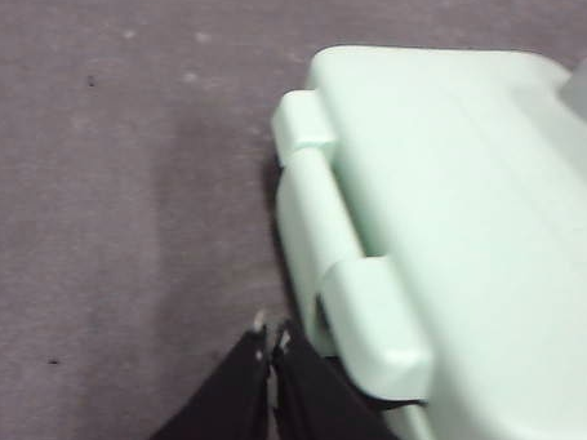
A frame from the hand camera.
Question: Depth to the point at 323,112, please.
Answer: ~30.5 cm

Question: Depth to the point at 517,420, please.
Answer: ~18.2 cm

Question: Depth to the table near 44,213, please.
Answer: ~33.1 cm

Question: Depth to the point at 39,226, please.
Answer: ~32.3 cm

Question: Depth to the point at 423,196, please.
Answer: ~25.3 cm

